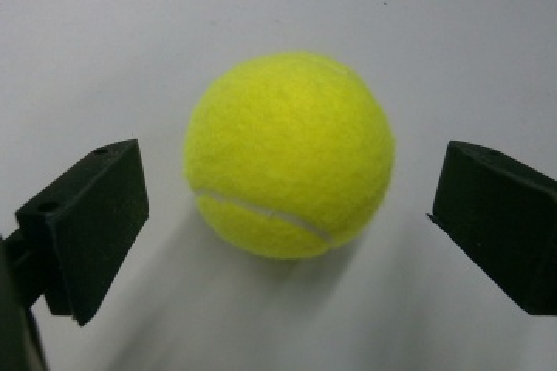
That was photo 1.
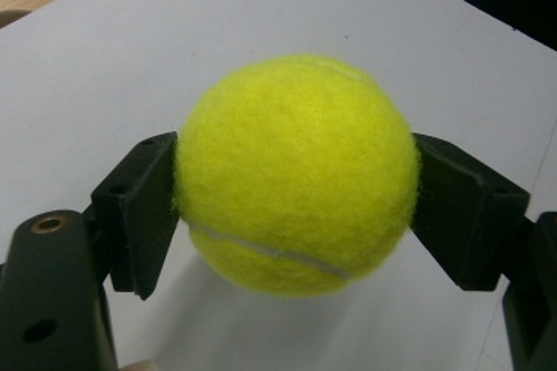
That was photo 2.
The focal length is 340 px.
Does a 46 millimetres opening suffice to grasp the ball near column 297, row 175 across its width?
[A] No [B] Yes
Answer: A
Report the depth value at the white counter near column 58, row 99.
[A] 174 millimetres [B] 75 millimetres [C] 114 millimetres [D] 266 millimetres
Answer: A
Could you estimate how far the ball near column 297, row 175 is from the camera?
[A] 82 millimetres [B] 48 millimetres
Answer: A
